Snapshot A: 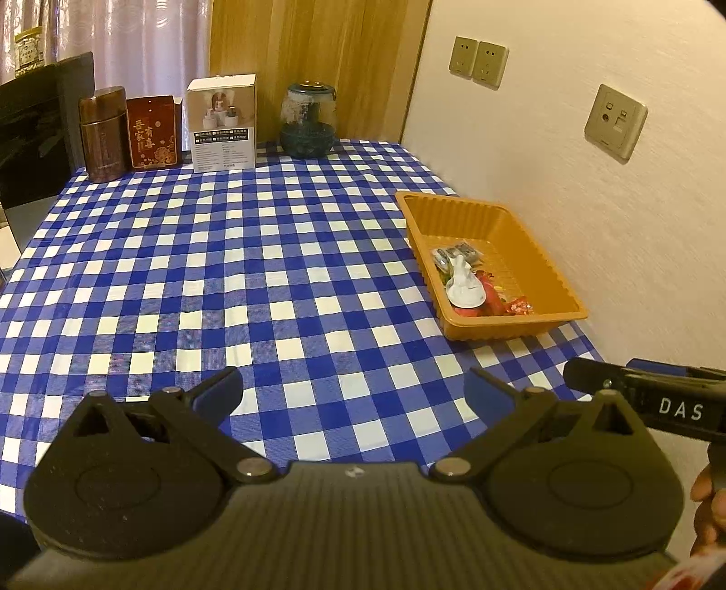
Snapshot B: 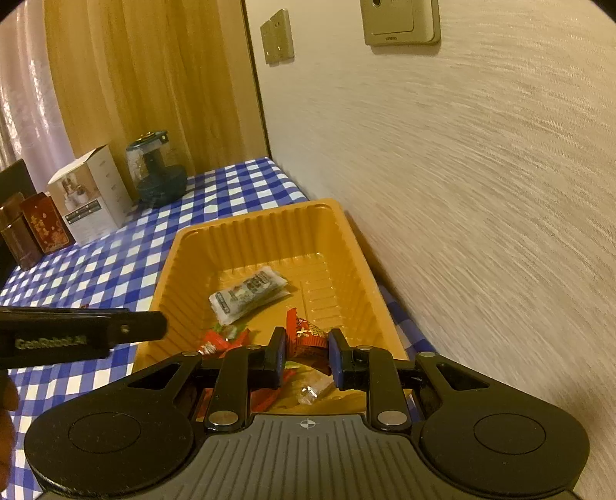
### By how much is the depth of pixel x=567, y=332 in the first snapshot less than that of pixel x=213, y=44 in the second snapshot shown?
8.5 cm.

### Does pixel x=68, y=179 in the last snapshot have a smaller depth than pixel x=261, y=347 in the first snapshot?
No.

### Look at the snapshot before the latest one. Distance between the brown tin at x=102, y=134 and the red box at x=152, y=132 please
Around 11.4 cm.

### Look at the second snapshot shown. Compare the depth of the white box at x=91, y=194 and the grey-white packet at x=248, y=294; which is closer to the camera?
The grey-white packet.

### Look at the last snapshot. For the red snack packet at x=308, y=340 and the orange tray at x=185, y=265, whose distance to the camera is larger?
The orange tray.

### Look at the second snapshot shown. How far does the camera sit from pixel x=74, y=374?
Around 26.7 cm.

